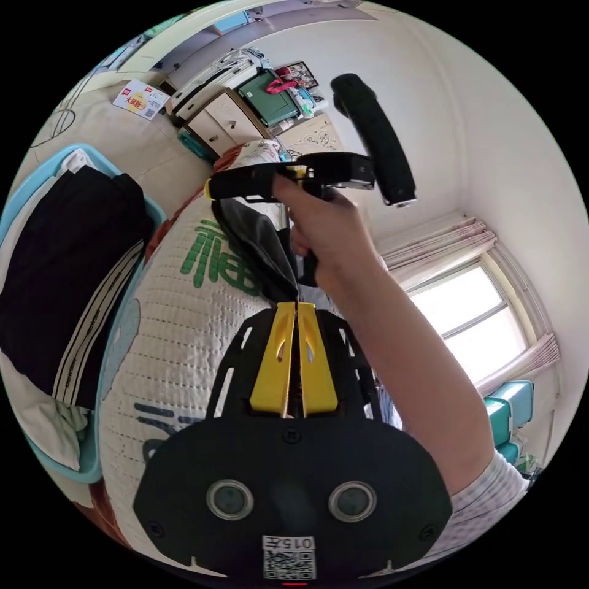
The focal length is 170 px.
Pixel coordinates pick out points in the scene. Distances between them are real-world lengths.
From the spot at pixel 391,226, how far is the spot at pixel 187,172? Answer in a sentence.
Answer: In the real scene, the spot at pixel 391,226 and the spot at pixel 187,172 are separated by 2648 millimetres, point to point.
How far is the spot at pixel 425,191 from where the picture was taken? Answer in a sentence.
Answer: From where the picture was taken, the spot at pixel 425,191 is about 1692 millimetres away.
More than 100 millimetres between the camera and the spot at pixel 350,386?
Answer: nope
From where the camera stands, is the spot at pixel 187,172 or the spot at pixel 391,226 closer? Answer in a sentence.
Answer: Of the two, the spot at pixel 187,172 and the spot at pixel 391,226, the one nearest the camera is the spot at pixel 187,172.
